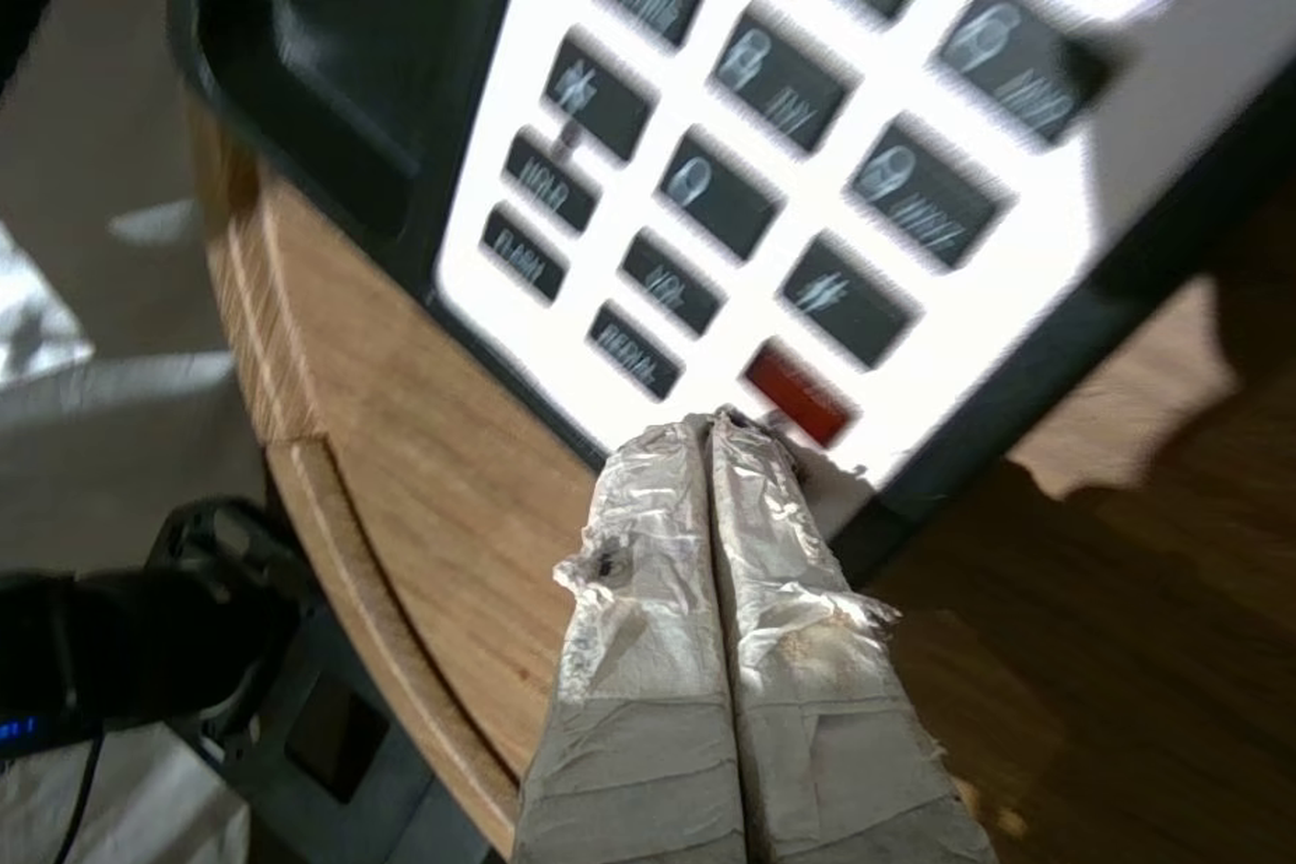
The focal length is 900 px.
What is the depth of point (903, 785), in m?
0.08
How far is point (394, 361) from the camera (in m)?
0.19
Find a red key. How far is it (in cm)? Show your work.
Location: (800, 392)
Opposite edges: (755, 359), (840, 432)
Apparent span = √((840 - 755)² + (432 - 359)²) = 112 px
True span ≈ 1.4 cm
Depth = focal length × true span / apparent span = 900 × 1.4 / 112 = 11.2 cm
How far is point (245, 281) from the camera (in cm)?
20.6
